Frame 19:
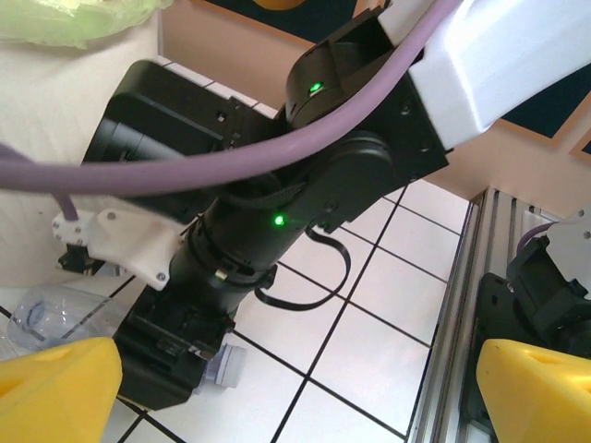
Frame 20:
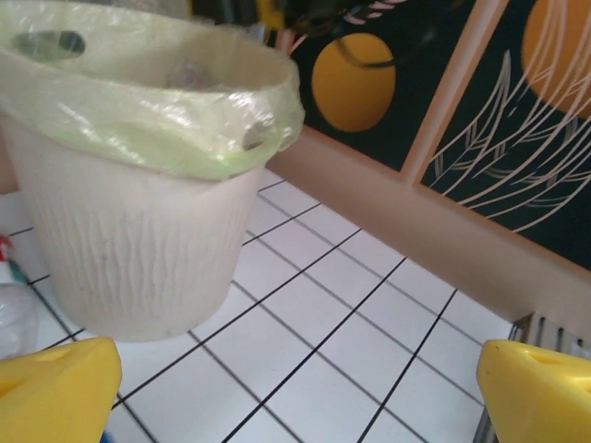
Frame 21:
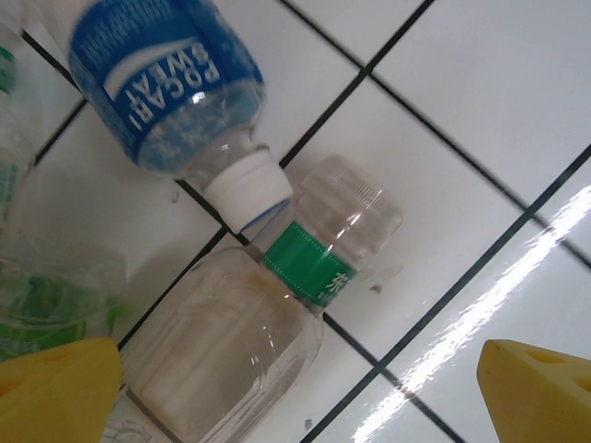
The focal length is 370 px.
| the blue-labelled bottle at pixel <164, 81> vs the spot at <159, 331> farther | the spot at <159, 331> |
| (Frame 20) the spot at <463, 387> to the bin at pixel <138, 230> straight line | 43.7cm |
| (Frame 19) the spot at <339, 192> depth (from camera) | 16.1cm |
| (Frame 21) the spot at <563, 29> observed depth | 16.2cm |
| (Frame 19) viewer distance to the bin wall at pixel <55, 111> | 23.3cm |
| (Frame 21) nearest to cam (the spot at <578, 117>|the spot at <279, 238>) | the spot at <279, 238> |
